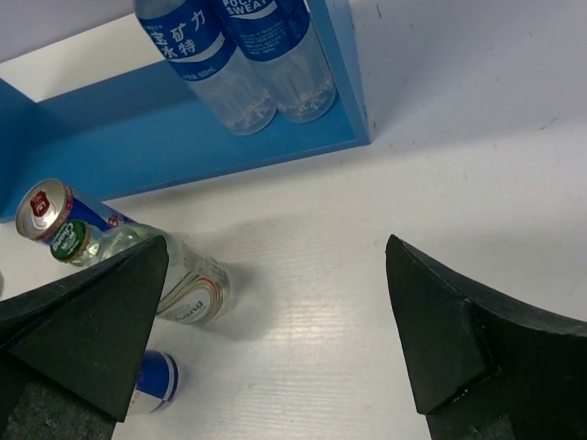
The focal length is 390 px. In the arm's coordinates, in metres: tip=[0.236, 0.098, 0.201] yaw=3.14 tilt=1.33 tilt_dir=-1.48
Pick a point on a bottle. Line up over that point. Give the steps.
Bottle: at (175, 12)
Going straight down, the gripper lands at: (371, 318)
Error right in the picture ≈ -0.097 m
Error up in the picture ≈ 0.203 m
Picture right, in the arm's axes = (cos(yaw), sin(yaw)) = (cos(3.14), sin(3.14)) = (-1.000, 0.002)
Picture up, in the arm's axes = (-sin(yaw), cos(yaw)) = (-0.002, -1.000)
Move = error right × picture right + error up × picture up = -0.097 × (-1.000, 0.002) + 0.203 × (-0.002, -1.000) = (0.097, -0.203) m
New position = tip + move = (0.236, 0.098) + (0.097, -0.203) = (0.333, -0.105) m
Length of the move = √(0.097² + (-0.203)²) = 0.225 m
Already lined up (within 0.02 m)? 0.225 ≥ 0.02, so no
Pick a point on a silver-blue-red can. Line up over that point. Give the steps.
Silver-blue-red can: at (52, 203)
Going straight down, the gripper lands at: (371, 318)
Error right in the picture ≈ -0.221 m
Error up in the picture ≈ 0.080 m
Picture right, in the arm's axes = (cos(yaw), sin(yaw)) = (cos(3.14), sin(3.14)) = (-1.000, 0.002)
Picture up, in the arm's axes = (-sin(yaw), cos(yaw)) = (-0.002, -1.000)
Move = error right × picture right + error up × picture up = -0.221 × (-1.000, 0.002) + 0.080 × (-0.002, -1.000) = (0.221, -0.080) m
New position = tip + move = (0.236, 0.098) + (0.221, -0.080) = (0.457, 0.018) m
Length of the move = √(0.221² + (-0.080)²) = 0.235 m
Already lined up (within 0.02 m)? 0.235 ≥ 0.02, so no
